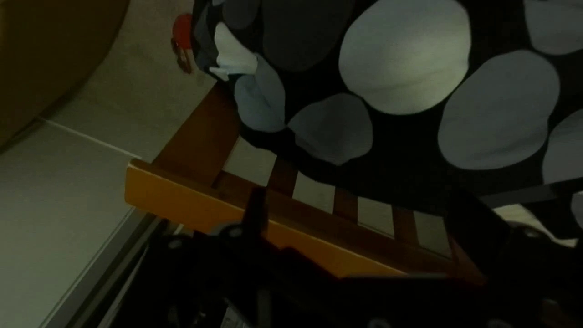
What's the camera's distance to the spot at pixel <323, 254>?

394mm

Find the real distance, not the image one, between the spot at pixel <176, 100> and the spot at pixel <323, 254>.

1247mm

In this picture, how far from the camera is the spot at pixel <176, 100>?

1448mm

